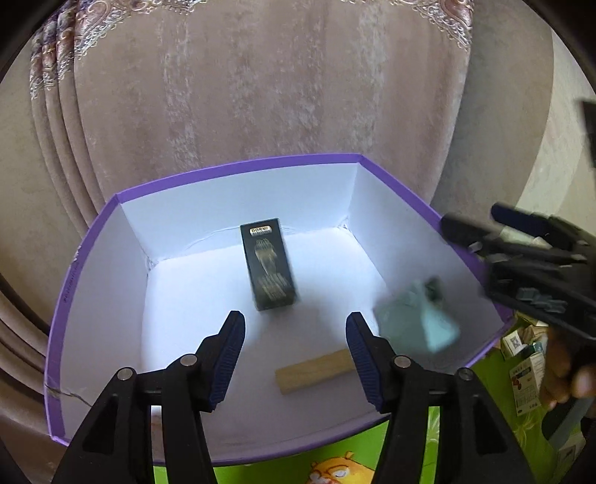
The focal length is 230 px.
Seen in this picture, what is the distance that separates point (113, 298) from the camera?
6.25 inches

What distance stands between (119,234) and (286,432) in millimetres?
245

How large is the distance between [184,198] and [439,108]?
0.48 meters

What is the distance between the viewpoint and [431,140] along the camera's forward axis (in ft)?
1.24

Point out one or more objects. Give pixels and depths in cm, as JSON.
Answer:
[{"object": "pink curtain", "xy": [261, 82], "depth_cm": 31.6}]

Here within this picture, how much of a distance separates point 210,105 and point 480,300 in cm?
48.0

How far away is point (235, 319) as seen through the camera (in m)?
0.10

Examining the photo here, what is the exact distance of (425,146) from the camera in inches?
15.48

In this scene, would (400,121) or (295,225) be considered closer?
(295,225)

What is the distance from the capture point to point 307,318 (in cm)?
22.2

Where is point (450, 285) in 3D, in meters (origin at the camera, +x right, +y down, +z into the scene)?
(0.132, 0.025, 0.162)

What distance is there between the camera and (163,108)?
32.1 centimetres

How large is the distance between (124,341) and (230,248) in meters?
0.17

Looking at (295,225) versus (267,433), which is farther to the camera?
(295,225)

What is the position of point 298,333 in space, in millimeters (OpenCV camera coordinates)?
(3, 75, 211)

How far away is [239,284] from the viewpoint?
0.814ft

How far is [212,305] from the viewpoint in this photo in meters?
0.23

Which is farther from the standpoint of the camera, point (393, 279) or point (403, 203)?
point (393, 279)
